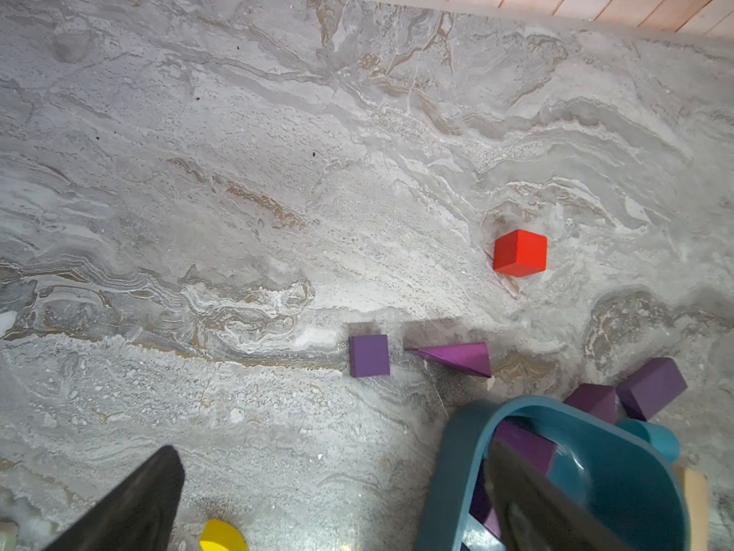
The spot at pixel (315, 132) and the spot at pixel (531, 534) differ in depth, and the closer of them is the spot at pixel (531, 534).
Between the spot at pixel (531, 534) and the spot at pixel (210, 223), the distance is 25.3 centimeters.
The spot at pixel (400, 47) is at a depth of 32.4 centimeters.
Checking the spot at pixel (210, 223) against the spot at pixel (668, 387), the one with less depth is the spot at pixel (210, 223).
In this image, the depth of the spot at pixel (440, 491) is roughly 22.2 centimeters.
